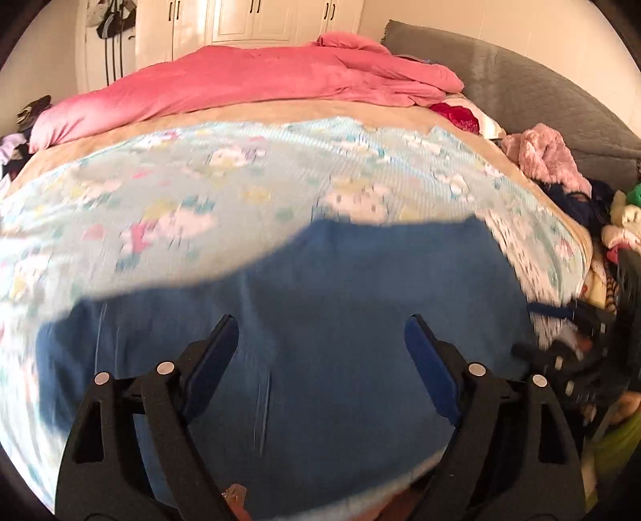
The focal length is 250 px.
I'm checking: the spot at (184, 219) further than 500 millimeters from the camera? (yes/no)
no
Let me know the depth of the spot at (442, 211). (Unit: mm) No need to be exact. Tell me briefly.
Estimated at 323 millimeters.
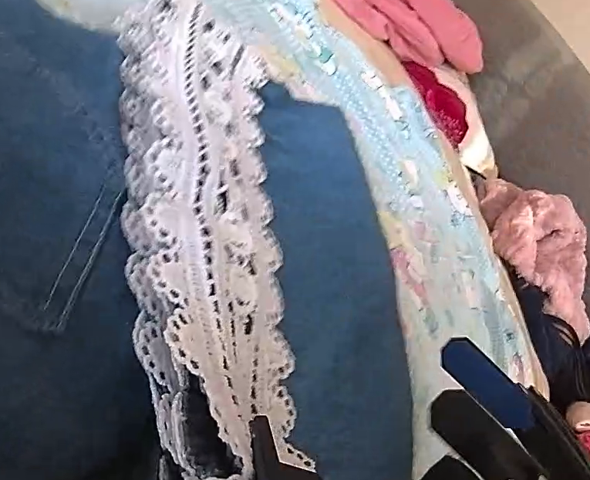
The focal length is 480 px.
I'm checking: the spot at (21, 5) further than 200 millimeters from the camera? (yes/no)
no
Let me know the depth of the spot at (55, 357). (Unit: mm) No need to be exact. Tell me briefly.
Estimated at 98 millimeters.
